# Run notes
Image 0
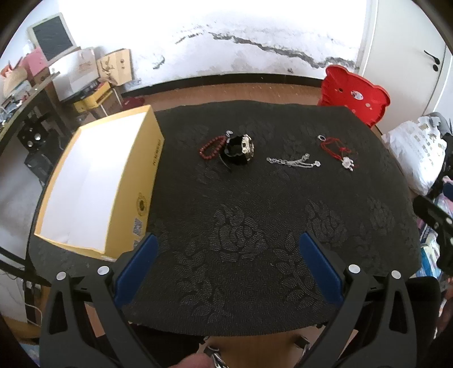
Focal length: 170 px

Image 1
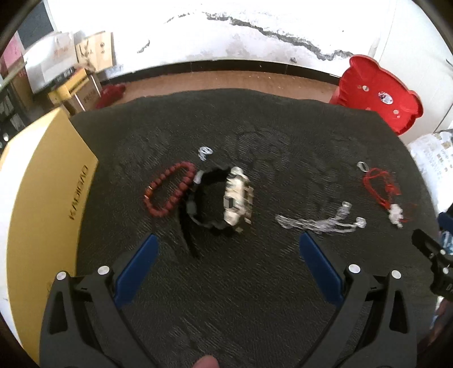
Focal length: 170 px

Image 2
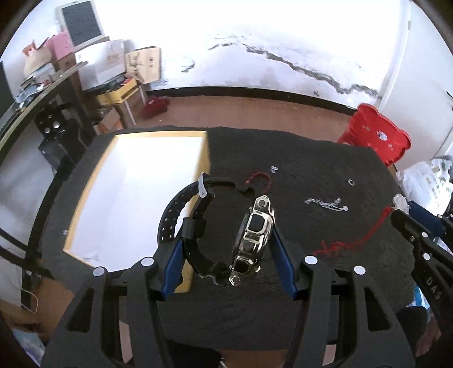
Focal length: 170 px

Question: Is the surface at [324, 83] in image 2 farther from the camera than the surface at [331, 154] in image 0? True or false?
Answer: true

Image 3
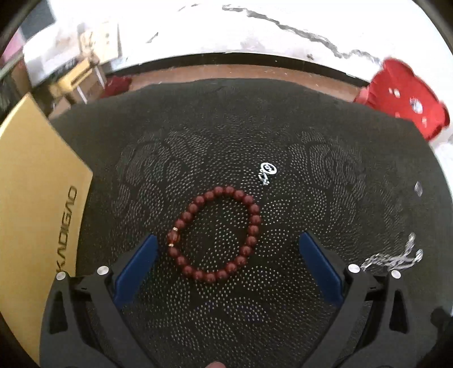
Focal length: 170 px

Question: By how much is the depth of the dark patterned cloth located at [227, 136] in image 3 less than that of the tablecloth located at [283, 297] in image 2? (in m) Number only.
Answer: 0.104

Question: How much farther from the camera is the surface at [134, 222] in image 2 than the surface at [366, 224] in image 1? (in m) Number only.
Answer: 0.177

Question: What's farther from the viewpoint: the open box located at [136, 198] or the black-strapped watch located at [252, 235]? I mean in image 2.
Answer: open box

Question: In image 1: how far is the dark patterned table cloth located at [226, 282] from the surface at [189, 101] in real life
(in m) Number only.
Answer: 0.275

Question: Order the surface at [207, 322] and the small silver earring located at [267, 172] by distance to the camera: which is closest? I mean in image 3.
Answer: surface at [207, 322]

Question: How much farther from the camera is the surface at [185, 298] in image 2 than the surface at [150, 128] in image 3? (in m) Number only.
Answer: 0.098

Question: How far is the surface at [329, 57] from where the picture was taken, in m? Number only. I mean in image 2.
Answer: 1.029

